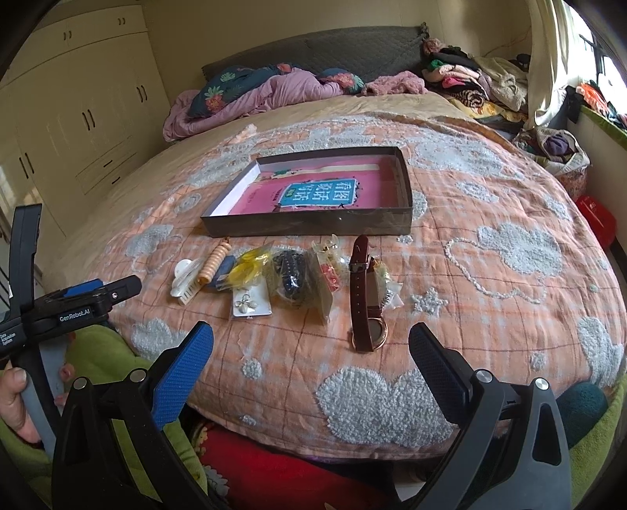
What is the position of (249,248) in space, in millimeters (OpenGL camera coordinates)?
(-85, 13, -324)

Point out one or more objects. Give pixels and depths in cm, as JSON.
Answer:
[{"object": "orange quilt", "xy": [490, 314], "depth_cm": 18.4}, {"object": "brown-strapped watch", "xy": [363, 294], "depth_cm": 18.6}, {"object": "shallow dark box", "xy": [314, 226], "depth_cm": 30.5}, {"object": "pink book", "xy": [314, 191], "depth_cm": 39.1}, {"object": "ridged orange clip", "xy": [214, 263], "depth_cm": 27.0}, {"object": "small flower-shaped ornament", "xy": [249, 303], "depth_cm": 24.3}]

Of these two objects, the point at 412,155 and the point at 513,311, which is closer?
the point at 513,311

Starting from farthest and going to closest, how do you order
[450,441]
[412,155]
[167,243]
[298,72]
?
[298,72] > [412,155] > [167,243] > [450,441]

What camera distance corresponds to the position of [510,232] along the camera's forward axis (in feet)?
0.802

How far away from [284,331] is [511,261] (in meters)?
0.277

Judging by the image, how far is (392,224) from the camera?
27.7cm

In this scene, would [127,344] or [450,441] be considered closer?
[450,441]

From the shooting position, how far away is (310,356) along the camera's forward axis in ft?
0.678

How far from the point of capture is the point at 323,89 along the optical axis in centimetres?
130.5

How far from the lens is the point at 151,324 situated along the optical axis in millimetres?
268

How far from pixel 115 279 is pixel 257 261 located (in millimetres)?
333

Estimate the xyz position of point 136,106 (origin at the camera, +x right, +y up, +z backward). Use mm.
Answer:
(-1903, 1653, -1703)

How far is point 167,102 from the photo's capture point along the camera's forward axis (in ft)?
6.934

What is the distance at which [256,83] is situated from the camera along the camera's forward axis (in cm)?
131.3

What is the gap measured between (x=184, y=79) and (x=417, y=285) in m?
3.105

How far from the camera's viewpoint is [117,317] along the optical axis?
29.4cm

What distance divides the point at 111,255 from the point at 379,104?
1208 millimetres
